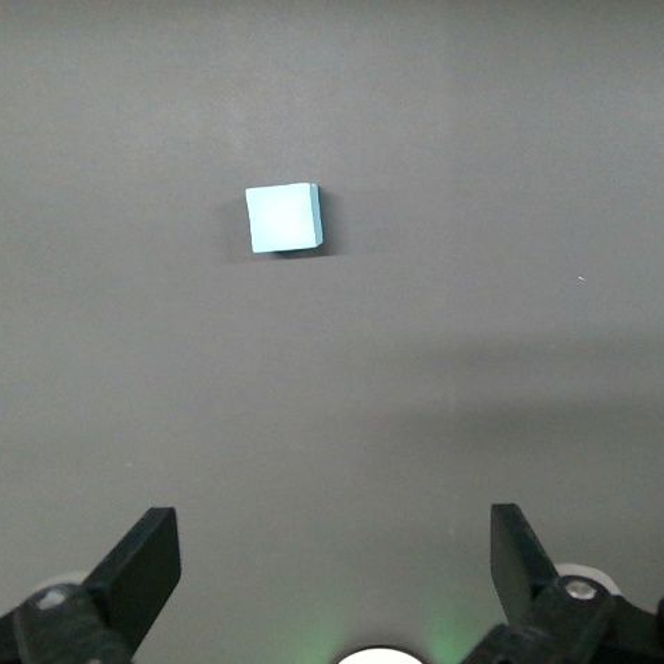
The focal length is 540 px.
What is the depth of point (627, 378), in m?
0.586
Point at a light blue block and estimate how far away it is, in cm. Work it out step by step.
Pixel: (285, 210)
Edges: (251, 221), (318, 214)
Size in the image = sqrt((318 - 251)^2 + (221 - 214)^2) = 67 px
Real size ≈ 6.3 cm
Distance = focal length * real size / size in the image = 540 * 6.3 / 67 = 50.8 cm
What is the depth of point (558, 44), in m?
0.512
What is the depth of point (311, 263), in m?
0.567
